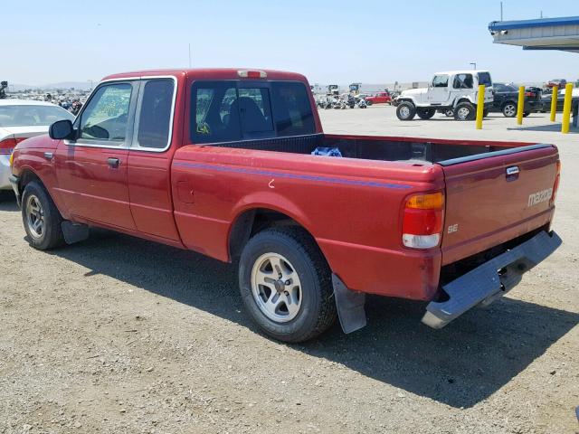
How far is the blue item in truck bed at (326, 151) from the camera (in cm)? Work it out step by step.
Endpoints: (310, 152), (342, 154)
True size ≈ 29.7 cm
Size in pixels = √((342 - 310)² + (154 - 152)²) = 32 px
Focal length ≈ 580 px
Distance = focal length × true size / size in pixels = 580 × 29.7 / 32 = 538.3 cm
